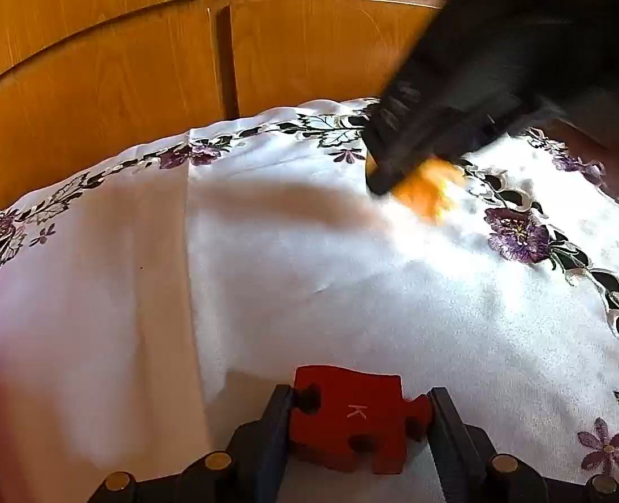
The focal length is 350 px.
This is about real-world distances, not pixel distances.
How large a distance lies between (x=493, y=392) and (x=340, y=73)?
456mm

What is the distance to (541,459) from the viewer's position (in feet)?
0.285

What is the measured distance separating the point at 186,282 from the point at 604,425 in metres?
0.206

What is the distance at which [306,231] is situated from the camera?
20.1cm

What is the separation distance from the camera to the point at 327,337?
0.463ft

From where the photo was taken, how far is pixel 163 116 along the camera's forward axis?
395mm

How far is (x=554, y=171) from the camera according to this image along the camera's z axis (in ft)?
0.890

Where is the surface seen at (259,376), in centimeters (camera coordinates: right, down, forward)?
(-2.0, 4.7, 12.7)

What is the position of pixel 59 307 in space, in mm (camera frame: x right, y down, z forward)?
(-146, 25, 162)

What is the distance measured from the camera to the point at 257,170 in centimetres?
26.6

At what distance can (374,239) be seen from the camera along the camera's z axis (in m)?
0.193

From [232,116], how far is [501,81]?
0.416 meters

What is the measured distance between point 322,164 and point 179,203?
0.370 ft

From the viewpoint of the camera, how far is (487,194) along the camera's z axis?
0.762 ft

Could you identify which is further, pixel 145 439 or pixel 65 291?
pixel 65 291

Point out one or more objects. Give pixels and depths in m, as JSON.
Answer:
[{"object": "white tablecloth", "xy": [333, 277], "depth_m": 0.170}]

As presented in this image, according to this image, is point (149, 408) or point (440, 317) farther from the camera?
point (440, 317)

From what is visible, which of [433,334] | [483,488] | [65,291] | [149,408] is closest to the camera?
[483,488]
